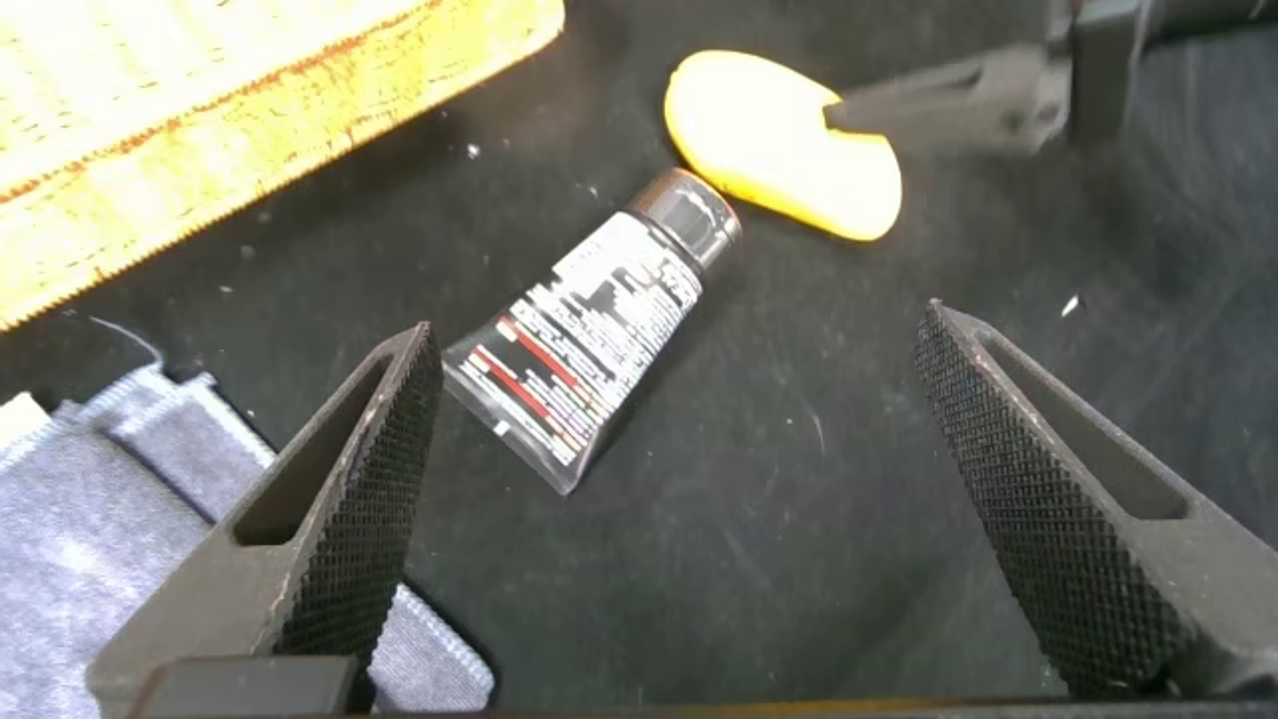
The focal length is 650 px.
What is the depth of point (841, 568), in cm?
27.1
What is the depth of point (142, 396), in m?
0.23
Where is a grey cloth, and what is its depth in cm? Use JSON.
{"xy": [152, 448], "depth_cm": 22.1}
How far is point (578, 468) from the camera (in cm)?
25.5
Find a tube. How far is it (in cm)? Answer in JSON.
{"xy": [544, 370], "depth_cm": 25.5}
